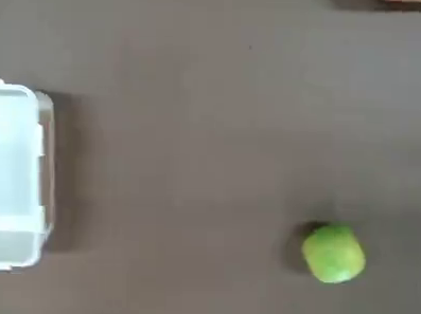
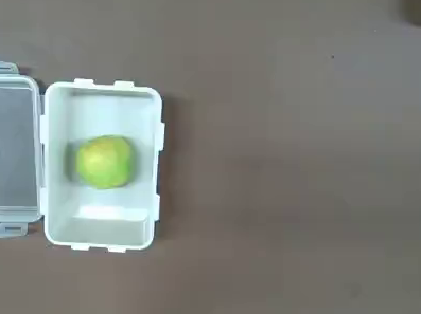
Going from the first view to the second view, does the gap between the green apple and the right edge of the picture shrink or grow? Grow
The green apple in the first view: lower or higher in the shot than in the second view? Lower
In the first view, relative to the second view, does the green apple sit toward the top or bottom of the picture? Bottom
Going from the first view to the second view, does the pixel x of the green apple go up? No
